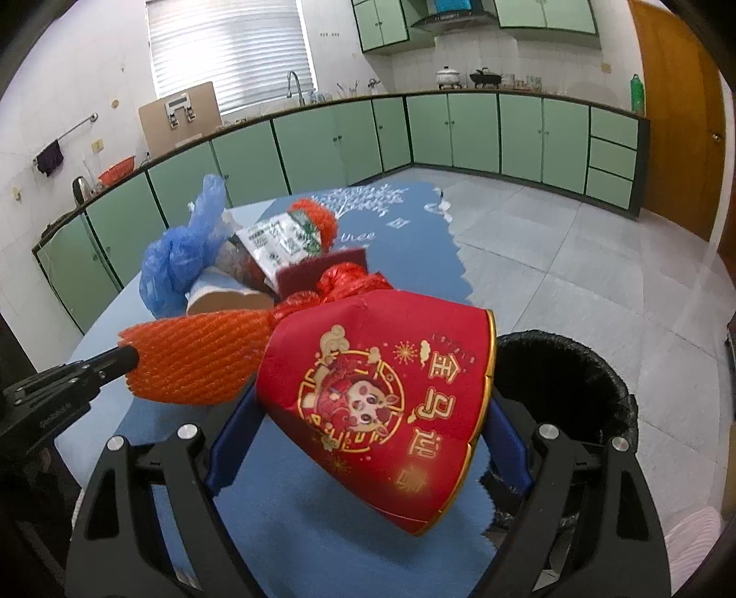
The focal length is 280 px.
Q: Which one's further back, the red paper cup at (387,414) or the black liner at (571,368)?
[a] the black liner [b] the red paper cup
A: a
